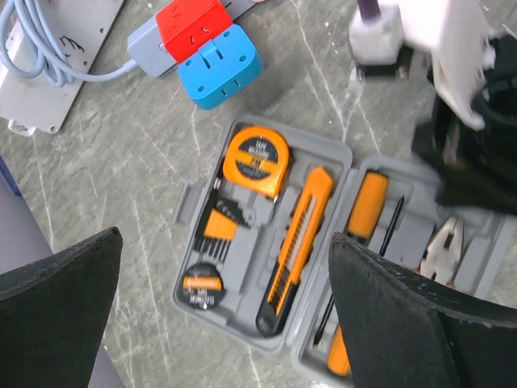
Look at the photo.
Q: Relative to where the hand is now, is the long white power strip at (x=27, y=101) left or right?
A: left
Q: Robot, how far forward along the gripper's pointing direction is the light-blue moulded plug from your fingertips in mm? A rough figure will do.
A: around 173 millimetres
Q: Does the direction the gripper faces take it within 9.6 millimetres of the light-blue moulded plug? Reply YES or NO.
A: NO
